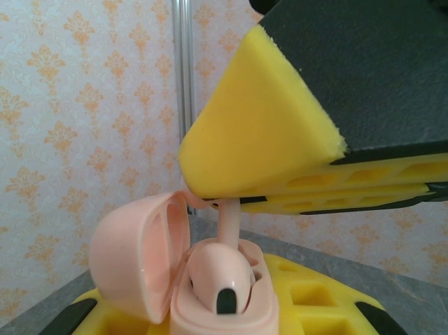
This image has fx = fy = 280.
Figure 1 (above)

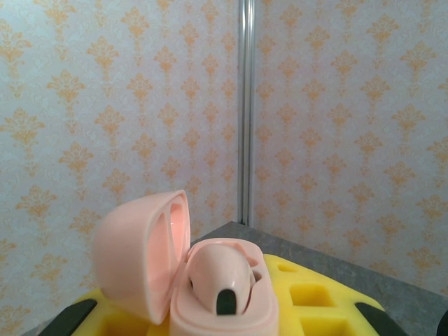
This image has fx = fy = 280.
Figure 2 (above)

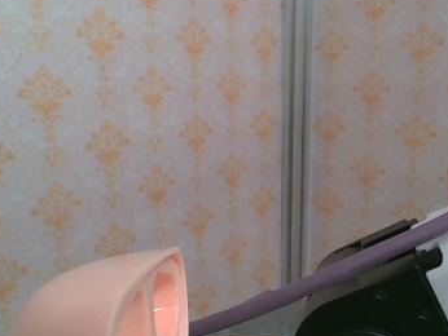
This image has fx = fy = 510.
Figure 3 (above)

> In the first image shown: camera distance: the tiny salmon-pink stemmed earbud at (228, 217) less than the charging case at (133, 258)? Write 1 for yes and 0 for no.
0
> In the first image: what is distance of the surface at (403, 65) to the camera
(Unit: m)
I'd estimate 0.048 meters.
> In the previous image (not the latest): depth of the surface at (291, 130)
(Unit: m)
It's about 0.757 meters away.
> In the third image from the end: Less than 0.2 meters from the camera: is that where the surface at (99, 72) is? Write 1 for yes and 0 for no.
0
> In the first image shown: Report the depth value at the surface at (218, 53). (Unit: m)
Depth: 0.682 meters.
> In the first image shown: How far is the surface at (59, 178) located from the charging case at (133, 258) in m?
About 0.527 meters apart.
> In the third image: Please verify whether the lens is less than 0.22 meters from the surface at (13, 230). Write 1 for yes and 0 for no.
0
